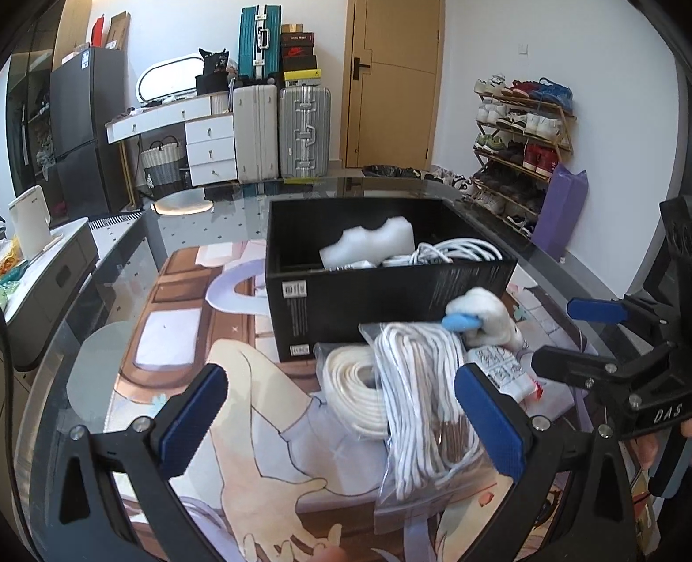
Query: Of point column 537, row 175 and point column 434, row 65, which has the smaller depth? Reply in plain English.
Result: Point column 537, row 175 sits closer.
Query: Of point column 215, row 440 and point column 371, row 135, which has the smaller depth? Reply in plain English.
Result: Point column 215, row 440 sits closer.
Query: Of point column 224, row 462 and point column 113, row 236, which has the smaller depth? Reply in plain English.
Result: Point column 224, row 462 sits closer.
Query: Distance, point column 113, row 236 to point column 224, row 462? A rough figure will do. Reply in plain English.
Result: roughly 1.9 meters
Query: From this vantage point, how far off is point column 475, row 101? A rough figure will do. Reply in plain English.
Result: 1.7 meters or so.
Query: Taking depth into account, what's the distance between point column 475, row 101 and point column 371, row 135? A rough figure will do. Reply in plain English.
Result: Around 1.0 meters, point to point.
